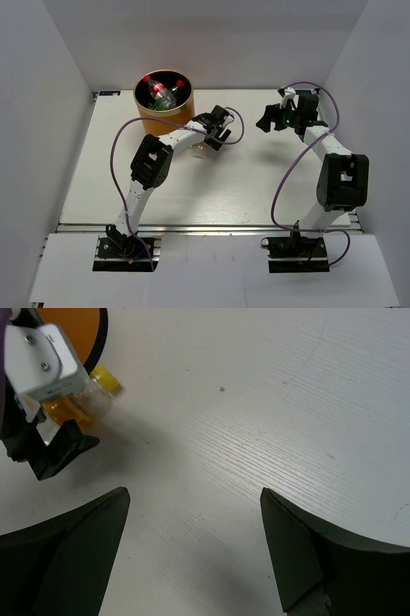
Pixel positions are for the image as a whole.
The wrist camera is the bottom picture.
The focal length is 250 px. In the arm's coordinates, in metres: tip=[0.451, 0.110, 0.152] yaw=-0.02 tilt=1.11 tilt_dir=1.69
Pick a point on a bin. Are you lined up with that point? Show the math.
Bin: pixel (77, 323)
Where the gripper would land if lowered vertically: (231, 505)
Gap right in the picture: about -0.204 m
Gap up in the picture: about 0.247 m
Picture right, in the arm's axes = (cos(yaw), sin(yaw)) = (cos(-0.02), sin(-0.02)) = (1.000, -0.020)
Picture up, in the arm's axes = (-sin(yaw), cos(yaw)) = (0.020, 1.000)
Move = gap right * picture right + gap up * picture up = -0.204 * (1.000, -0.020) + 0.247 * (0.020, 1.000) = (-0.199, 0.251) m
New position = tip + move = (0.451, 0.110) + (-0.199, 0.251) = (0.252, 0.361) m
Distance to move = sqrt((-0.199)^2 + 0.251^2) = 0.320 m
Lined up (within 0.02 m)? 0.320 >= 0.02, so no
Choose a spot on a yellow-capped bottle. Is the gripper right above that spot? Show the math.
Yellow-capped bottle: pixel (93, 398)
Where the gripper would land if lowered vertically: (231, 505)
Gap right in the picture: about -0.177 m
Gap up in the picture: about 0.138 m
Picture right, in the arm's axes = (cos(yaw), sin(yaw)) = (cos(-0.02), sin(-0.02)) = (1.000, -0.020)
Picture up, in the arm's axes = (-sin(yaw), cos(yaw)) = (0.020, 1.000)
Move = gap right * picture right + gap up * picture up = -0.177 * (1.000, -0.020) + 0.138 * (0.020, 1.000) = (-0.174, 0.142) m
New position = tip + move = (0.451, 0.110) + (-0.174, 0.142) = (0.277, 0.252) m
Distance to move = sqrt((-0.174)^2 + 0.142^2) = 0.225 m
Lined up (within 0.02 m)? 0.225 >= 0.02, so no
